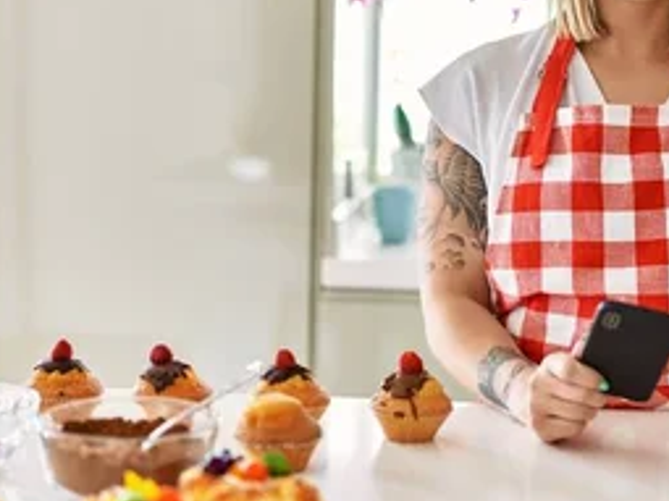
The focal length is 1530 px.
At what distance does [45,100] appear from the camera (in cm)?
263

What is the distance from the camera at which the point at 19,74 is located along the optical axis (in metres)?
2.63

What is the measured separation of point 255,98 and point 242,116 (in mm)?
39

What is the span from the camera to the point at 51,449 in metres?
1.21

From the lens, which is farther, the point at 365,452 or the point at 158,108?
the point at 158,108

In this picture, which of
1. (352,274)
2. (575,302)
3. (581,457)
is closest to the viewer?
(581,457)

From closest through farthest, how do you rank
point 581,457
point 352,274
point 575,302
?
point 581,457 < point 575,302 < point 352,274

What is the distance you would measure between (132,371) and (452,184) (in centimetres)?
105

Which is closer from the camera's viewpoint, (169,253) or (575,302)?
(575,302)

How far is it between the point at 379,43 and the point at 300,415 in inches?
78.3

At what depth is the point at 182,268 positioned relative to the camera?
264 cm

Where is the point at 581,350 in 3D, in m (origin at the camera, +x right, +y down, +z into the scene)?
(0.22, 0.09, 1.37)

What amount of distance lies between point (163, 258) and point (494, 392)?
1203 millimetres

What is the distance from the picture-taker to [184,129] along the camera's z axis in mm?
2605

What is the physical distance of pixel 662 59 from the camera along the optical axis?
1789 mm

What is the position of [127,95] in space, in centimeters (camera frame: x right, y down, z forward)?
(-35, -26, 261)

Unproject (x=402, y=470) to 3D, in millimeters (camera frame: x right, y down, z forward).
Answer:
(59, 188, 1322)

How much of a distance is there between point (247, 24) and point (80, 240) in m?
0.47

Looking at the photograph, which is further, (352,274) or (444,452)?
(352,274)

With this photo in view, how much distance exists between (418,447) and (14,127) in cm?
145

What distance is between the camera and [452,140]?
1.79m

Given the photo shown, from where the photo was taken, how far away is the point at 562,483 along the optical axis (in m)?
1.29

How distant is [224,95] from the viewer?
2.59m
